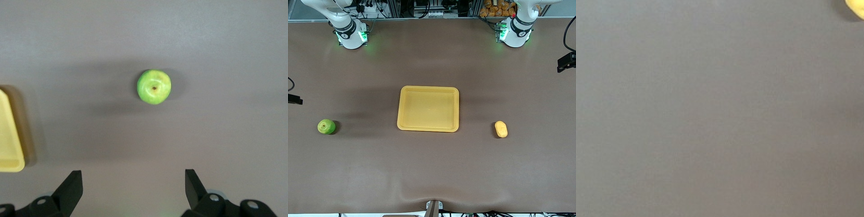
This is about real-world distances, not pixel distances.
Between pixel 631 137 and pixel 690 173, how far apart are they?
0.101 metres

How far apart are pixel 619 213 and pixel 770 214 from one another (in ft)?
0.788

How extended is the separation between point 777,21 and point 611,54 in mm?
237

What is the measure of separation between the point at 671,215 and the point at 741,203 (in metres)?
0.114

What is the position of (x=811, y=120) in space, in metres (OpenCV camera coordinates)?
(0.130, 0.017, 0.586)

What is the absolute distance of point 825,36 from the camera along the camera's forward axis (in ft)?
1.815

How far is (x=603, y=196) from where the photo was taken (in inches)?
26.81

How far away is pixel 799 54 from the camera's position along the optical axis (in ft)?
1.856

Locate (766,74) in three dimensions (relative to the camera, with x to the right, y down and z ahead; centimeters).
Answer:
(6.5, -4.6, 58.1)

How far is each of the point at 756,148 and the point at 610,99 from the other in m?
0.223

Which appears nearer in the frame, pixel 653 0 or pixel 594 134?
pixel 653 0

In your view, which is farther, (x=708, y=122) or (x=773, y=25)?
(x=708, y=122)

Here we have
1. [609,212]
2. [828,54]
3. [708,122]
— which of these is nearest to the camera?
[828,54]

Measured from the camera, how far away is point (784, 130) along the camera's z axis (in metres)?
0.598

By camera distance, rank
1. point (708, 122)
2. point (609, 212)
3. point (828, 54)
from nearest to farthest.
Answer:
point (828, 54) → point (708, 122) → point (609, 212)

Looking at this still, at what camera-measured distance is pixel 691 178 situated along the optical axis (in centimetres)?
64.5

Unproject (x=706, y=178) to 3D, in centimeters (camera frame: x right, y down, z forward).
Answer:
(-1.8, 10.5, 64.0)

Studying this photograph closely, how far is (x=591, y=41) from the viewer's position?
61.6cm

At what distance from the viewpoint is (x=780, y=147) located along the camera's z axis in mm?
605

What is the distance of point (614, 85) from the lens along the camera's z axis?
0.627 m

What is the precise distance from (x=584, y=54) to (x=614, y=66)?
1.78 inches

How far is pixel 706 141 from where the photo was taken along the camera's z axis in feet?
2.047

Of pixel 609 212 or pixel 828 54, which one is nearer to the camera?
pixel 828 54
